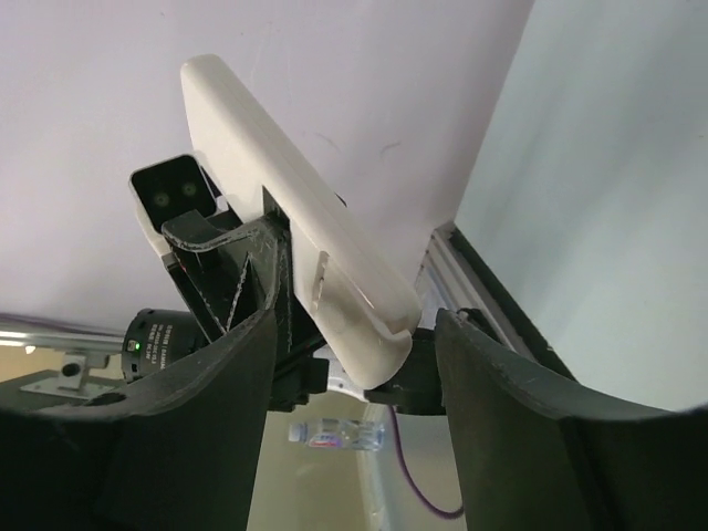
The surface at column 318, row 86 has a depth from the camera of 59 cm.
The surface at column 529, row 97 and the surface at column 318, row 86 are 28 cm apart.
Along the camera's viewing axis, the surface at column 548, row 320 is 43 cm out.
Of the surface at column 529, row 97 and the surface at column 678, row 84, the one in front from the camera's view is the surface at column 678, row 84.
